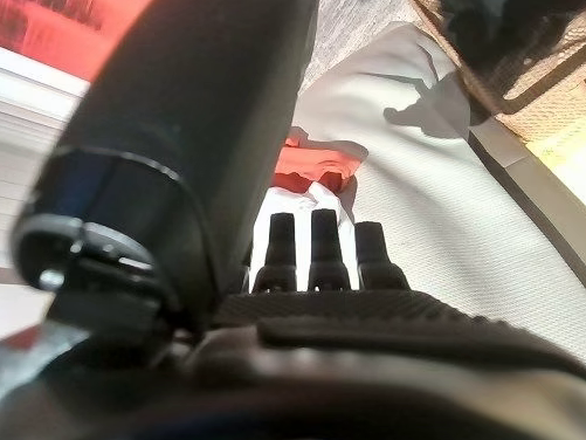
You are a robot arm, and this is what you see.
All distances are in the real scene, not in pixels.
The estimated distance from the point at x=471, y=260 to the point at x=377, y=89 is 28.9 centimeters.
From the lens, the point at x=331, y=155 is about 46.4 centimeters away.
In the depth comparison of the point at x=577, y=163 and the point at x=545, y=194, the closer one is the point at x=545, y=194.
Relative to the camera, the point at x=471, y=260 sits at a depth of 39.0 centimeters.
Of the point at x=377, y=89 and the point at x=483, y=184, the more remote from the camera is the point at x=377, y=89.
The real-world distance between the point at x=433, y=242 and the point at x=331, y=155 is approximately 16.3 centimeters.
